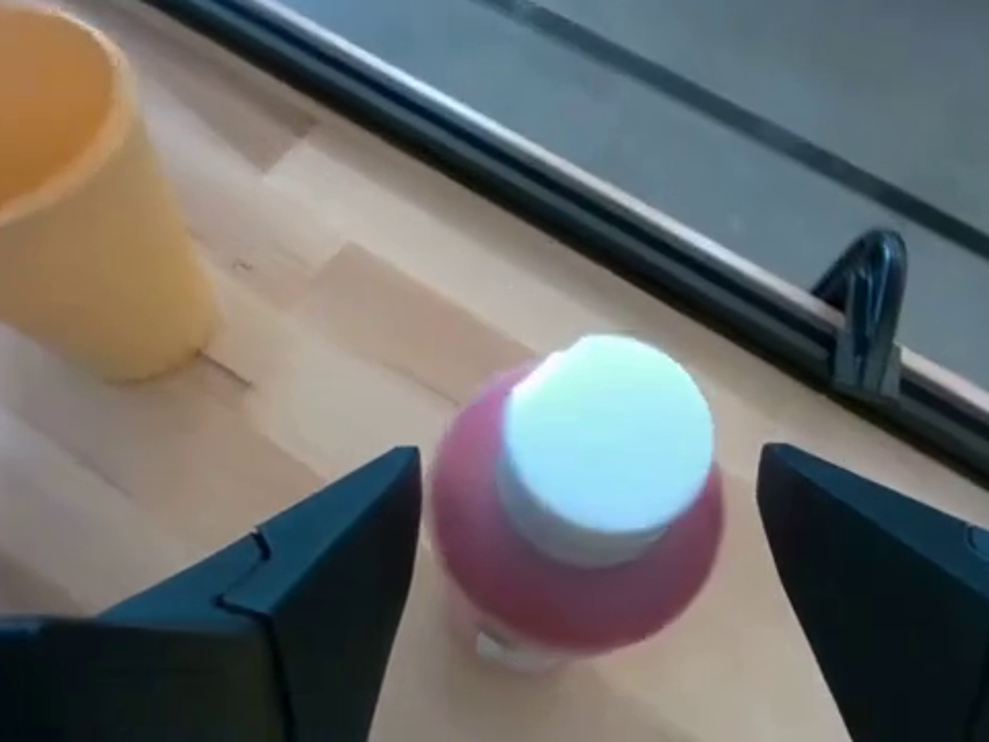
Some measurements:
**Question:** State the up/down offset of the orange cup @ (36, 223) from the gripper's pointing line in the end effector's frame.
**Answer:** 1.2 inches up

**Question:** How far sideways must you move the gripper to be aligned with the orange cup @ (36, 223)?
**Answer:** 5.3 inches to the left

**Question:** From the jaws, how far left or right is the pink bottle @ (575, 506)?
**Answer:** 0.3 inches to the left

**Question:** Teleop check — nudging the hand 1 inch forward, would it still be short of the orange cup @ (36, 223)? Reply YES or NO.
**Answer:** YES

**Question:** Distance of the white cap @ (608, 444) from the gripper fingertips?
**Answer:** 1.1 inches

